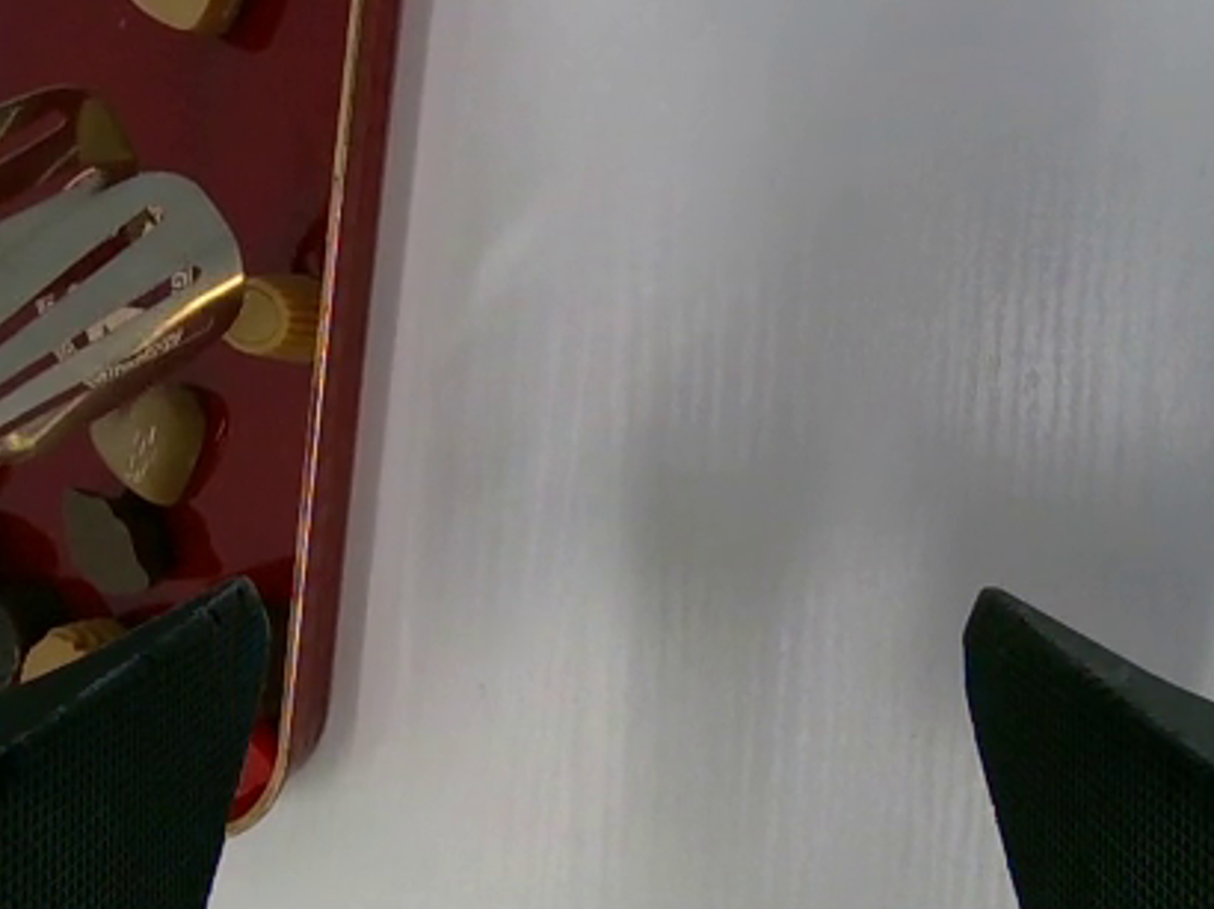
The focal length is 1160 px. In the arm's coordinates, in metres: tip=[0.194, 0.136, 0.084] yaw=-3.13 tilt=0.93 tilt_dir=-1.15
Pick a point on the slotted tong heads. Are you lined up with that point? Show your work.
Slotted tong heads: at (10, 309)
Where the gripper would land if lowered straight down: (793, 556)
Error right in the picture ~ -0.118 m
Error up in the picture ~ 0.042 m
Picture right, in the arm's axes = (cos(yaw), sin(yaw)) = (cos(-3.13), sin(-3.13)) = (-1.000, -0.012)
Picture up, in the arm's axes = (-sin(yaw), cos(yaw)) = (0.012, -1.000)
Move = error right * picture right + error up * picture up = -0.118 * (-1.000, -0.012) + 0.042 * (0.012, -1.000) = (0.119, -0.041) m
New position = tip + move = (0.194, 0.136) + (0.119, -0.041) = (0.313, 0.095) m
Length of the move = sqrt(0.119**2 + (-0.041)**2) = 0.126 m
Lined up (within 0.02 m)? 0.126 >= 0.02, so no
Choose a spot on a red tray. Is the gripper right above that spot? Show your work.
Red tray: at (347, 208)
Where the gripper would land if lowered straight down: (793, 556)
Error right in the picture ~ -0.090 m
Error up in the picture ~ 0.066 m
Picture right, in the arm's axes = (cos(yaw), sin(yaw)) = (cos(-3.13), sin(-3.13)) = (-1.000, -0.012)
Picture up, in the arm's axes = (-sin(yaw), cos(yaw)) = (0.012, -1.000)
Move = error right * picture right + error up * picture up = -0.090 * (-1.000, -0.012) + 0.066 * (0.012, -1.000) = (0.091, -0.065) m
New position = tip + move = (0.194, 0.136) + (0.091, -0.065) = (0.285, 0.071) m
Length of the move = sqrt(0.091**2 + (-0.065)**2) = 0.112 m
Lined up (within 0.02 m)? 0.112 >= 0.02, so no
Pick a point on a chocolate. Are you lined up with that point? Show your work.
Chocolate: at (158, 439)
Where the gripper would land if lowered straight down: (793, 556)
Error right in the picture ~ -0.147 m
Error up in the picture ~ 0.019 m
Picture right, in the arm's axes = (cos(yaw), sin(yaw)) = (cos(-3.13), sin(-3.13)) = (-1.000, -0.012)
Picture up, in the arm's axes = (-sin(yaw), cos(yaw)) = (0.012, -1.000)
Move = error right * picture right + error up * picture up = -0.147 * (-1.000, -0.012) + 0.019 * (0.012, -1.000) = (0.147, -0.017) m
New position = tip + move = (0.194, 0.136) + (0.147, -0.017) = (0.341, 0.119) m
Length of the move = sqrt(0.147**2 + (-0.017)**2) = 0.148 m
Lined up (within 0.02 m)? 0.148 >= 0.02, so no
